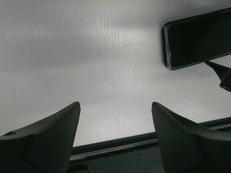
> dist the surface at (59, 144) to the phone at (202, 39), in millimetres? Return JSON.
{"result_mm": 248}
> Tell me if the surface at (92, 131) is nearer to the camera than 400 mm. Return JSON.
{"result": true}
> Looking at this photo, what's the depth of the surface at (35, 116), in millimetres? Return JSON.
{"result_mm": 232}
> Range to the phone at (202, 39), in millimetres? Return JSON.
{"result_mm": 234}
> Would the black base strip at (120, 154) be more than 130 mm from the camera in this shot? Return JSON.
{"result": true}
> How far is the black base strip at (120, 154) located from the surface at (141, 111), in millimetres? Return JSON.
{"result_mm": 104}
> Which is nearest the camera out of the surface at (59, 144) and the surface at (30, 140)? Return JSON.
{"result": "surface at (30, 140)"}
> Measured from the camera, is the surface at (141, 111) farther than the surface at (187, 6)? Return JSON.
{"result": true}
